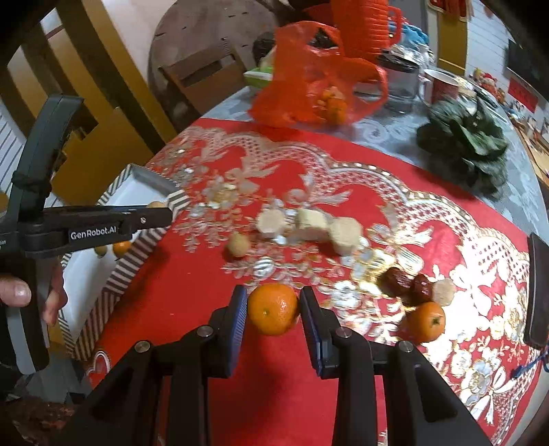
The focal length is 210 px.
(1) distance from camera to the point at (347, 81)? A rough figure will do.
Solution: 27 cm
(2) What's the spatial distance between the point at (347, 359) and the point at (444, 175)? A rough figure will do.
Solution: 29 cm
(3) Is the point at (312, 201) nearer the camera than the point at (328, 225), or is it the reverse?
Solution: the point at (328, 225)
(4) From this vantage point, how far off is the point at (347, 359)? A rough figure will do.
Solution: 6 cm
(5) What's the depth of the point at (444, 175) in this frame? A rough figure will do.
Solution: 21 cm
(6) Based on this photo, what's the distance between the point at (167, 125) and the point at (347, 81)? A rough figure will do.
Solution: 78 cm
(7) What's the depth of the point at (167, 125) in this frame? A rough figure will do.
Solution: 75 cm
